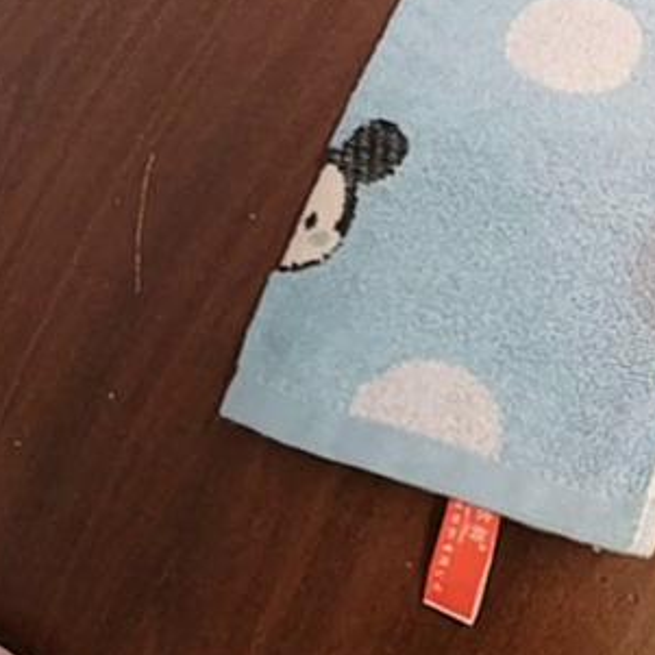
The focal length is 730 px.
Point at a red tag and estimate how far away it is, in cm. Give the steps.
Pixel: (462, 555)
Edges: (433, 555), (488, 568)
Apparent size = √((488 − 433)² + (568 − 555)²) = 57 px
Physical size ≈ 1.5 cm
Depth = focal length × physical size ÷ apparent size = 730 × 1.5 ÷ 57 = 19.2 cm
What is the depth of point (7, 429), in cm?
25.0
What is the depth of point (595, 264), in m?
0.190
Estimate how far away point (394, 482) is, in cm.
20.3
